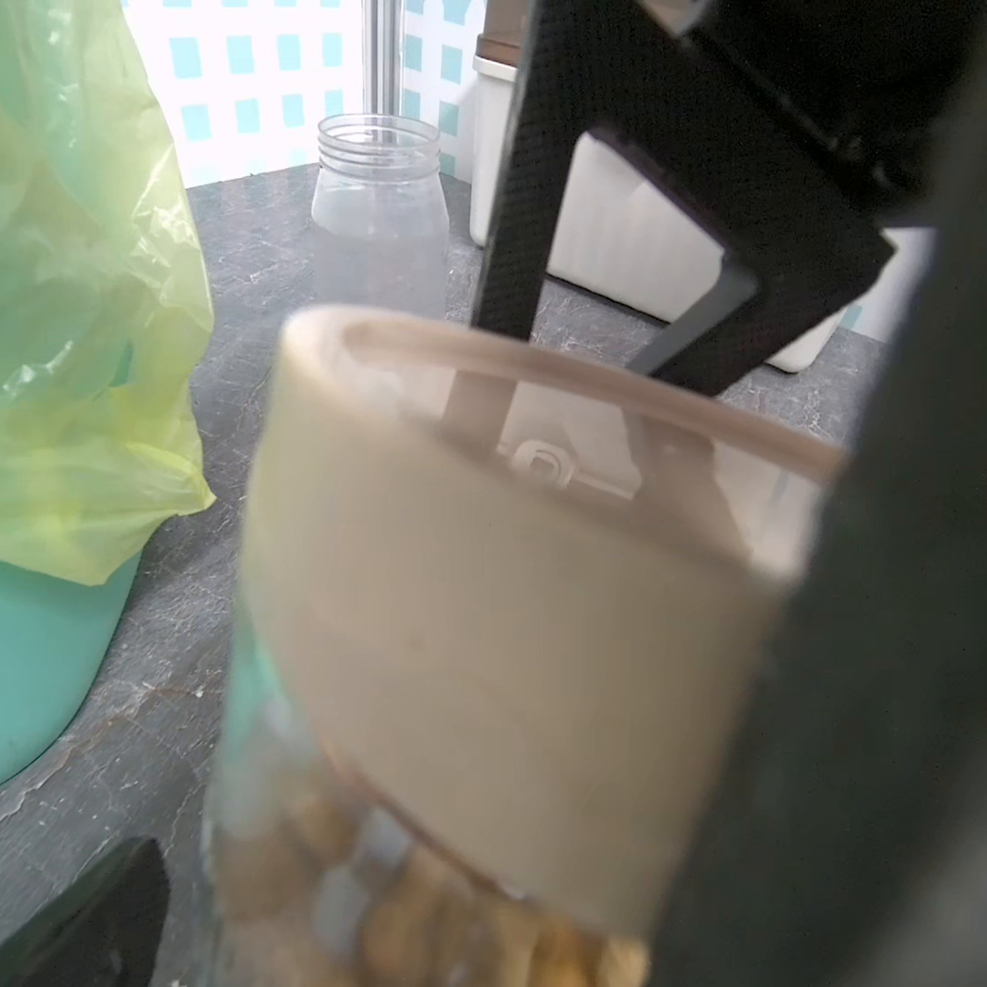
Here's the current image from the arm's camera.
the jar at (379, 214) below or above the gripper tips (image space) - above
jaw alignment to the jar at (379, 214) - 4.2 cm left and 8.2 cm up
